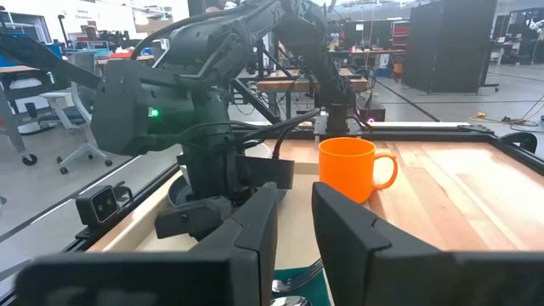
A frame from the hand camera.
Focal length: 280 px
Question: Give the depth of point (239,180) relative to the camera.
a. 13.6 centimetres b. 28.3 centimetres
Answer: b

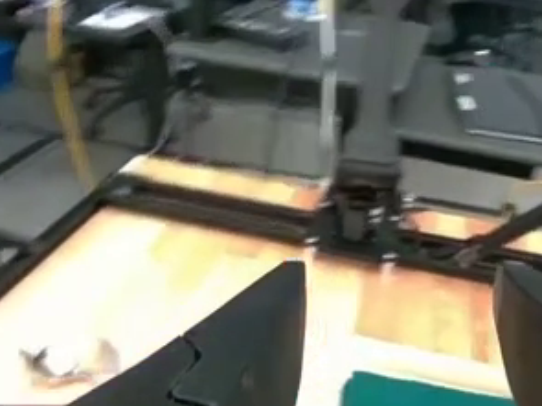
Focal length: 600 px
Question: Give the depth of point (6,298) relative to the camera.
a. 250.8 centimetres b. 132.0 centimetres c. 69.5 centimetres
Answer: c

